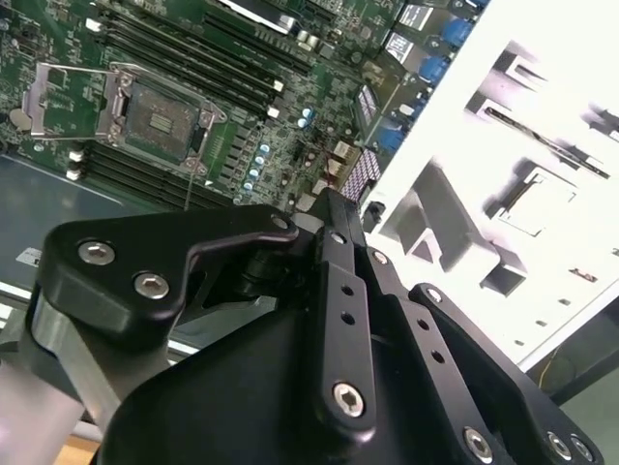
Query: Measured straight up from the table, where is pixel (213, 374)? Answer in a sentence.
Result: It's 0.299 m up.
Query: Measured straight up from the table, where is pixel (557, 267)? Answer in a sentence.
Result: Its height is 0.000 m.
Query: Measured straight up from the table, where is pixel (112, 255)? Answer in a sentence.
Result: It's 0.283 m up.
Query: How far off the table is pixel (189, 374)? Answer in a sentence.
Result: Its height is 0.301 m.
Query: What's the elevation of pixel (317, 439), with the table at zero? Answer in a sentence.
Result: It's 0.309 m up.
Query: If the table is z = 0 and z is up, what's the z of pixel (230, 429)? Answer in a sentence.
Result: Its height is 0.308 m.
